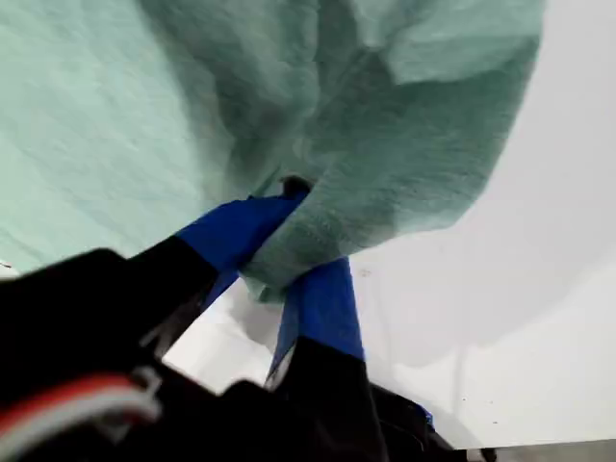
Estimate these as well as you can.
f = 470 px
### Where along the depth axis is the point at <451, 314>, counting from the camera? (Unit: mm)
209

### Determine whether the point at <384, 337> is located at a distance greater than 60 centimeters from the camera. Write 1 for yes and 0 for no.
0

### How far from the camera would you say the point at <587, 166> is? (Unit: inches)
5.6

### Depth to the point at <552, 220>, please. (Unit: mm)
158

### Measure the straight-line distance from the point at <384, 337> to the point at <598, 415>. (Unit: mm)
109

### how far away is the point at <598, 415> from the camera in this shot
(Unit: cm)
23.1

